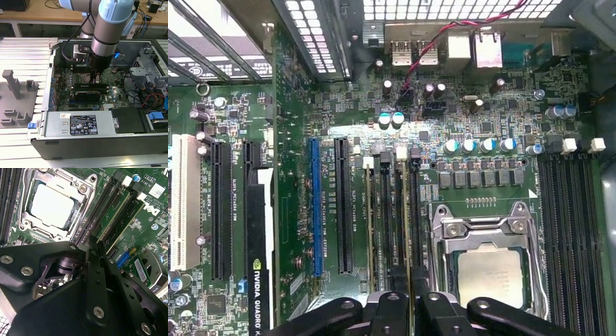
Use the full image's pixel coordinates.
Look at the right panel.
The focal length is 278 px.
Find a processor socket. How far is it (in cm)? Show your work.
Pixel: (487, 262)
Opposite edges: (430, 263), (539, 260)
Size in the image = √((539 - 430)² + (263 - 260)²) = 109 px
True size ≈ 7.6 cm
Depth = focal length × true size / size in the image = 278 × 7.6 / 109 = 19.4 cm
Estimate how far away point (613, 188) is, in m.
0.197
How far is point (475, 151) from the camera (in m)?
0.198
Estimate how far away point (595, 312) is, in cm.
19.0
